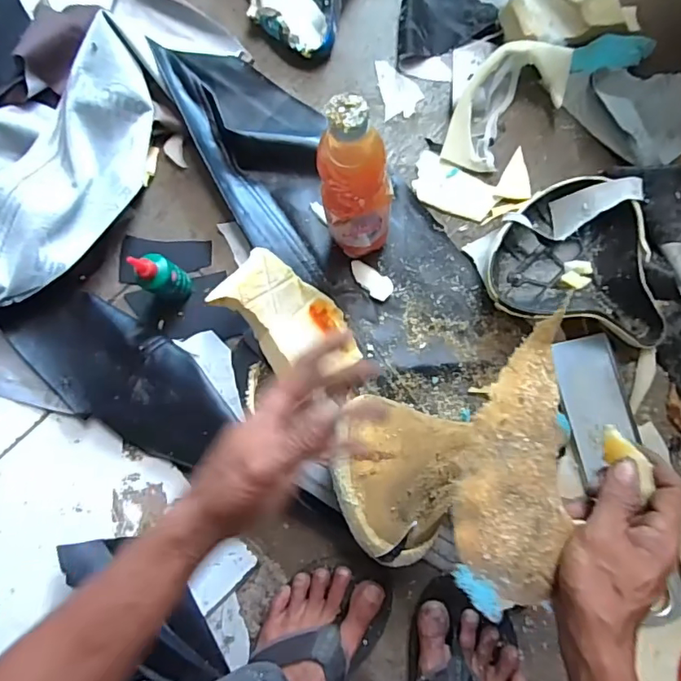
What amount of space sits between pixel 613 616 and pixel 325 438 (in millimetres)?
225

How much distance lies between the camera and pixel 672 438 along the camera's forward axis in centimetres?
58.1

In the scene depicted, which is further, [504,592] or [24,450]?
[24,450]

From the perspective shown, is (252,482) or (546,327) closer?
(252,482)

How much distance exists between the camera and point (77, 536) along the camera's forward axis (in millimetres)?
584

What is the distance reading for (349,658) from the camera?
1.714 ft

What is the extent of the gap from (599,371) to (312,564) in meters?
0.390

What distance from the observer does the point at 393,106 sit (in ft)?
2.150

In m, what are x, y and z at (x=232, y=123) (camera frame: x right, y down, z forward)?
(-0.138, -0.277, 0.656)

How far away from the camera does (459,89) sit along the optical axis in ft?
2.119

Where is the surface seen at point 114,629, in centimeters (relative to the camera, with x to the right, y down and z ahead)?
(-14.3, 18.3, 32.5)

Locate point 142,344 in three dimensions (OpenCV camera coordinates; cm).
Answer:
(-22.9, 0.4, 59.3)

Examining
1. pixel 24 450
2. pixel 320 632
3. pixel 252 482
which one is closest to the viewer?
pixel 252 482

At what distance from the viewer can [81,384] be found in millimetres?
603

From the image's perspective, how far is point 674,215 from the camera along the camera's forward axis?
0.574 meters

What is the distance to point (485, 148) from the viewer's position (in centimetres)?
63.1

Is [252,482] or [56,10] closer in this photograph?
[252,482]

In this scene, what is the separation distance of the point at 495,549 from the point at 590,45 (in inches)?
23.81

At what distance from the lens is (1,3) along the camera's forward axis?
2.116 ft

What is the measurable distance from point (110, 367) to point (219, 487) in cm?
33.6

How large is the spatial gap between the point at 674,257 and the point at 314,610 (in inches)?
21.73

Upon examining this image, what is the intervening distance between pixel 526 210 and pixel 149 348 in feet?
1.516

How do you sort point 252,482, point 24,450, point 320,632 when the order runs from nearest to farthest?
1. point 252,482
2. point 320,632
3. point 24,450
